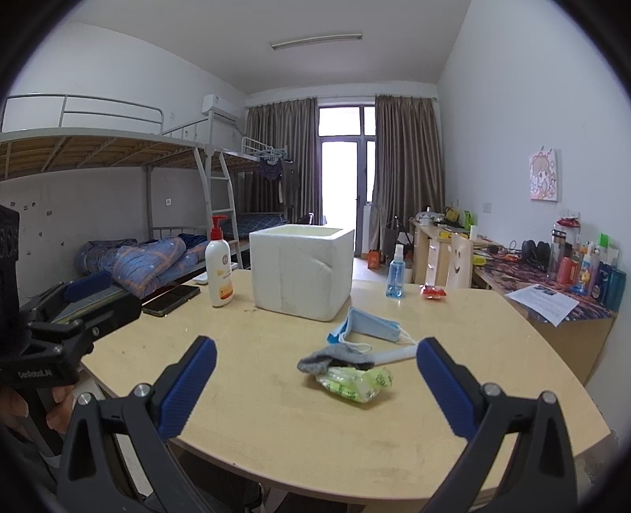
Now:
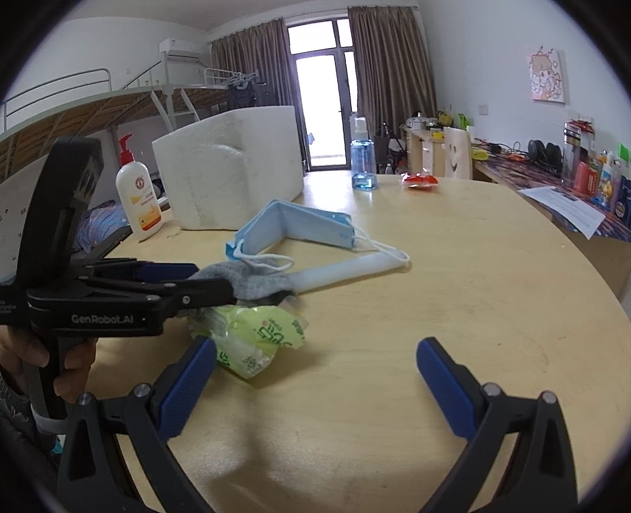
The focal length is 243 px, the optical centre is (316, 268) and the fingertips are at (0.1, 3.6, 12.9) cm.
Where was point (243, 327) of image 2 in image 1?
[367, 377]
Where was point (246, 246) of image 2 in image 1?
[344, 336]
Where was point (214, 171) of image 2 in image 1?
[307, 276]
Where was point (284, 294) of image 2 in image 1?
[369, 364]
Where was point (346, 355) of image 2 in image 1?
[404, 395]
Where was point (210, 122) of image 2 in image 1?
[312, 240]
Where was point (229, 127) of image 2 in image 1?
[327, 250]
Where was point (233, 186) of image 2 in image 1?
[319, 291]
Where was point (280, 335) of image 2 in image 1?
[383, 381]
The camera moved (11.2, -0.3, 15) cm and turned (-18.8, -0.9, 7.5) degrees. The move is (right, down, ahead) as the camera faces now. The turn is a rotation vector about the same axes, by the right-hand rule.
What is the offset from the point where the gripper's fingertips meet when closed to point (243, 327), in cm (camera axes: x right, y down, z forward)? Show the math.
Same point in image 1: (367, 377)
Lens distortion: too large to triangulate
Estimated depth ≈ 12.4 cm
Right of the camera ≈ -3.9 cm
Down from the camera ≈ 3.2 cm
From the fingertips = (right, down, depth) - fingertips = (-3.9, 3.2, 12.4) - (0.1, 3.6, 12.9) = (-4.0, -0.4, -0.5) cm
Is that point where the fingertips would close? maybe
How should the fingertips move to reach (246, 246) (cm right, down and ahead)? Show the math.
Same point in image 1: (344, 336)
Lens distortion: small
With the camera's turn undone = (344, 336) rotated by (18.8, 0.9, -7.5) degrees = (350, 251)
Shift in x = 350 - 246 = 104 px
Pixels from centre = 350 - 316 = 34 px
Depth = (focal length * move right - pixels from centre * move ahead) / shift = (243 * 11.2 - 34 * 15) / 104 = (2721.6 - 510) / 104 = 2211.6 / 104 = 21.3 cm
Right of the camera ≈ -6.3 cm
Down from the camera ≈ -2.0 cm
From the fingertips = (right, down, depth) - fingertips = (-6.3, -2.0, 21.3) - (0.1, 3.6, 12.9) = (-6.4, -5.6, 8.4) cm
Is that point where the fingertips would close? no
